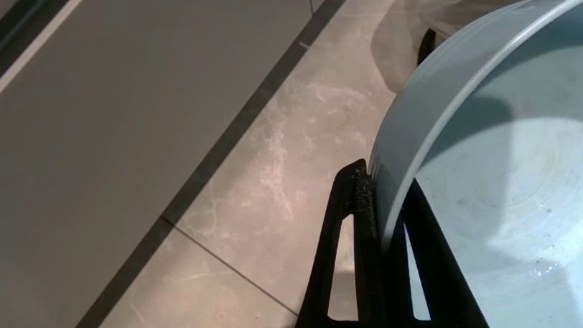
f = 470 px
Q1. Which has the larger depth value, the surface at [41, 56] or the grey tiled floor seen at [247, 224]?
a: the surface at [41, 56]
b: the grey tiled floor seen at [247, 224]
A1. b

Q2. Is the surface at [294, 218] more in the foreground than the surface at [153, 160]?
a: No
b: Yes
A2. a

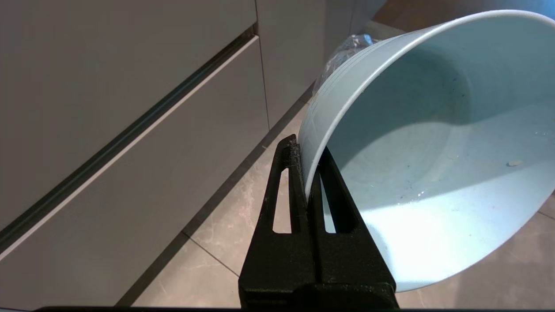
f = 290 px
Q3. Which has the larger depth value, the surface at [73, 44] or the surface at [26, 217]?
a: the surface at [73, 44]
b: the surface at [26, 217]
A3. b

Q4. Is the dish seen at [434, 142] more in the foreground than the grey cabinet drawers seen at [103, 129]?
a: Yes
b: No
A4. a

